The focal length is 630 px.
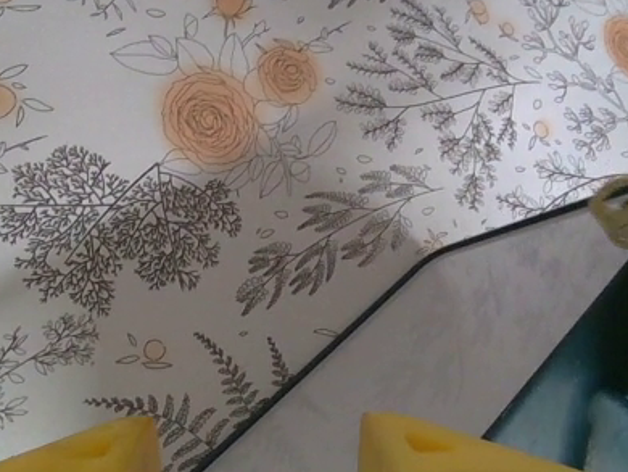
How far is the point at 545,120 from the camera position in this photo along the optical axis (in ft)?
1.071

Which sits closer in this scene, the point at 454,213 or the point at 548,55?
the point at 454,213

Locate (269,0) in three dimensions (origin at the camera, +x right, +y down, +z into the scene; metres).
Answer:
(-0.019, -0.101, 0.266)

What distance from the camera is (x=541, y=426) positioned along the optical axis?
12.7 cm

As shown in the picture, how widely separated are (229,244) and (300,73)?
82 millimetres

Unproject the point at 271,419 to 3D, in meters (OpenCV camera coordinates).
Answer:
(-0.015, 0.064, 0.221)

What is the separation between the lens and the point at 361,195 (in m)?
0.267

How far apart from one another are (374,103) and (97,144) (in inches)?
4.86

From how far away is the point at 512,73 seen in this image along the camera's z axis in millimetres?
323

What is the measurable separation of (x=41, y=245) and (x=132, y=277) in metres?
0.033

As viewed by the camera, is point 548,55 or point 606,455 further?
point 548,55

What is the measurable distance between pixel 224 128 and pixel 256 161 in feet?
0.060

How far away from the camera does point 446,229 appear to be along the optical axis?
0.284m

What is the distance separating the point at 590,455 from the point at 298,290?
0.430 feet

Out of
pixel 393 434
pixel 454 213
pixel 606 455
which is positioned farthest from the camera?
pixel 454 213

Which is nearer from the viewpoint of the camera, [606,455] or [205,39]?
[606,455]

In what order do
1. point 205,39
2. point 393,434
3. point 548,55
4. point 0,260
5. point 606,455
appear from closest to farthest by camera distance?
1. point 393,434
2. point 606,455
3. point 0,260
4. point 205,39
5. point 548,55

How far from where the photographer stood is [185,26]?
245mm

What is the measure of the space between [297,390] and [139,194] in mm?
92

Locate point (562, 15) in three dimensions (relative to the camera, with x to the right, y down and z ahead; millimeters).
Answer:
(134, -120, 350)

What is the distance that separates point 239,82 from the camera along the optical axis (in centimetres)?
25.1

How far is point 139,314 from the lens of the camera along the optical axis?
21.5 cm

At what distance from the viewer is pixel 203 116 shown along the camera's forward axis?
241 millimetres
